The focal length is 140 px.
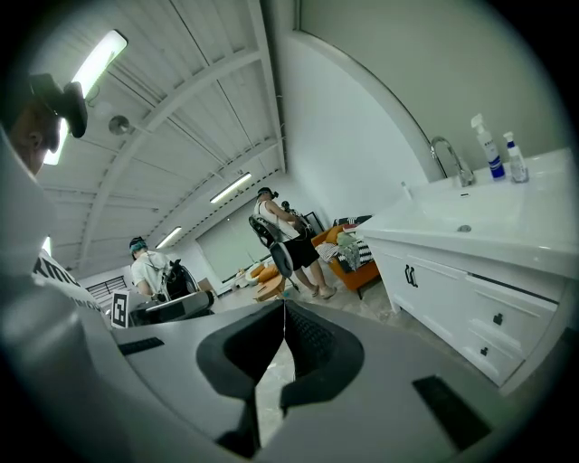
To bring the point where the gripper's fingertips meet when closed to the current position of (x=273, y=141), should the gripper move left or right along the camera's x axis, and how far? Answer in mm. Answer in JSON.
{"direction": "left", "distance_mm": 281}

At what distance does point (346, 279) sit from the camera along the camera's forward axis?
1236 millimetres

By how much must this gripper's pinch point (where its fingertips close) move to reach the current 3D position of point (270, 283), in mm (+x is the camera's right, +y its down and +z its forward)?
(-228, 697, 1860)

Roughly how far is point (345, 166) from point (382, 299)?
144.7 centimetres

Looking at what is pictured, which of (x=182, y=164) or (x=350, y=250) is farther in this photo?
(x=182, y=164)

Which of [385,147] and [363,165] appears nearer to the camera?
[385,147]

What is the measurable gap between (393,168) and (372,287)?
1.188m

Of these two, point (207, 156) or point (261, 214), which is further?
point (207, 156)

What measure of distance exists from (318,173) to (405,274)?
2.123 m

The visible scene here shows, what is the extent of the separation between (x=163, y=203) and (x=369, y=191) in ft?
12.640

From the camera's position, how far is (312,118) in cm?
132.4

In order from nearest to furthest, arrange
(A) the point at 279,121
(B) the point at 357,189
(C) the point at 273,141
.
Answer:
(B) the point at 357,189
(A) the point at 279,121
(C) the point at 273,141

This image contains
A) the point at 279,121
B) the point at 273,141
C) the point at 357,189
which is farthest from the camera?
the point at 273,141

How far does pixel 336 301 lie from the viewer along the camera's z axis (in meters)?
1.460

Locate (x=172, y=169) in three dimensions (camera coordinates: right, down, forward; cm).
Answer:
(-199.3, -111.6, 184.3)

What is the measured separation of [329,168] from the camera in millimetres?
1764

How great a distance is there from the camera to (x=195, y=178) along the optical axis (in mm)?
2523

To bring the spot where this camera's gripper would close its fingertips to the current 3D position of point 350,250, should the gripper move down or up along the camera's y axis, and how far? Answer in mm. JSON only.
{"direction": "down", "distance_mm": 103}

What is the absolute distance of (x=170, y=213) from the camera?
2933 millimetres

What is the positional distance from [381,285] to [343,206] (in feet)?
4.320

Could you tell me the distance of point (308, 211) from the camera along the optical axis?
4.633m

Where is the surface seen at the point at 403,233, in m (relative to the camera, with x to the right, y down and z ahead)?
(0.445, 0.001, 0.426)

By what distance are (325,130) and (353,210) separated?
1112mm

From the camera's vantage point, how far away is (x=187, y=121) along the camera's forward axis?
126.1 centimetres

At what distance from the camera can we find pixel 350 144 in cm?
107.1

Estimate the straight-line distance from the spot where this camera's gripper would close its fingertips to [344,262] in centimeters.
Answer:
123.6

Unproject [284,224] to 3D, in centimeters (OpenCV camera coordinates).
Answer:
(-2.5, -9.9, 155.2)
